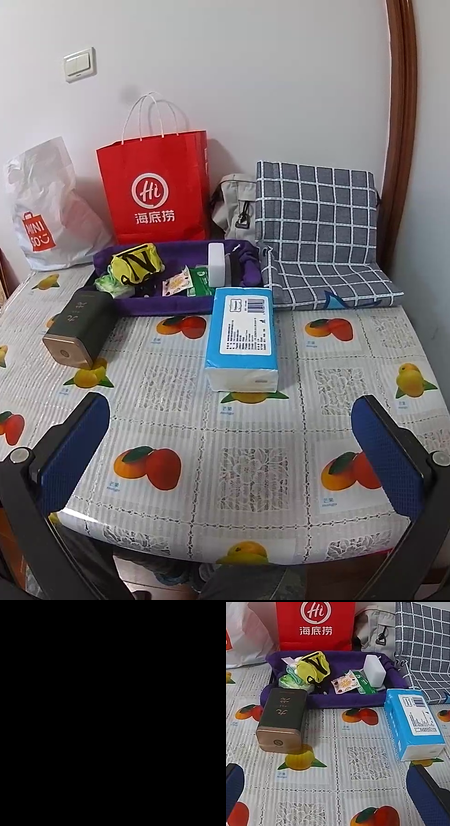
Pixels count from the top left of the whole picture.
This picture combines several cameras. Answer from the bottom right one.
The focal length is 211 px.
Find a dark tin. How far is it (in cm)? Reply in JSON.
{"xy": [282, 722], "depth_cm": 36.9}
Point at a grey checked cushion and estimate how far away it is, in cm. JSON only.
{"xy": [431, 648], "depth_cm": 57.7}
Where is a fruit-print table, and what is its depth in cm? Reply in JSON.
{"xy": [315, 799], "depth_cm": 33.0}
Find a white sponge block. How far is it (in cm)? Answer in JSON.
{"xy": [374, 670], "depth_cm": 50.9}
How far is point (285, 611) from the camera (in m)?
0.55
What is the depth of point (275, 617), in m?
0.67
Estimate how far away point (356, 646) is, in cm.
71.9
